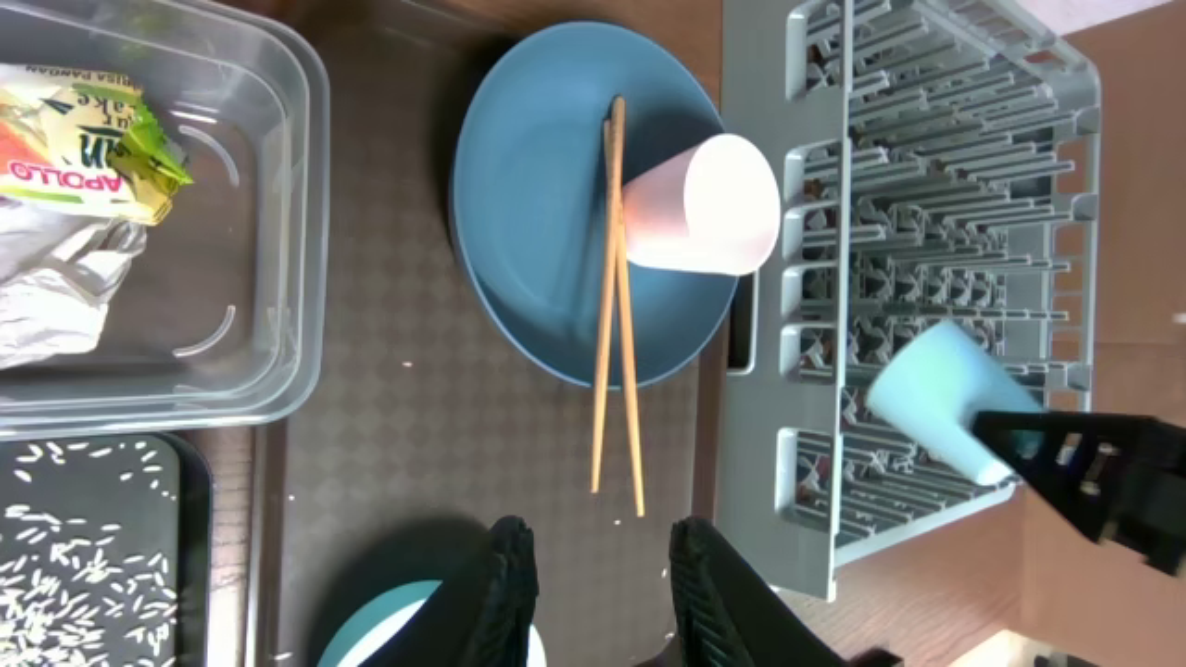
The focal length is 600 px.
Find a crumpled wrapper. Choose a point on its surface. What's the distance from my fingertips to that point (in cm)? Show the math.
Where the fingertips would meet: pixel (591, 548), depth ~ 9.5 cm
Crumpled wrapper: pixel (75, 186), depth ~ 20.0 cm
Forward = object depth - fingertip depth = 20.0 - 9.5 = 10.5 cm
Right of the fingertips ~ -17.4 cm
Down from the fingertips ~ -8.4 cm
Total distance = sqrt(forward**2 + right**2 + down**2) = sqrt(10.5**2 + (-17.4)**2 + (-8.4)**2) = 22.0 cm
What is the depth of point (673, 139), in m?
0.385
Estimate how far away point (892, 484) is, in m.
0.580
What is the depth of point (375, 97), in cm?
30.3
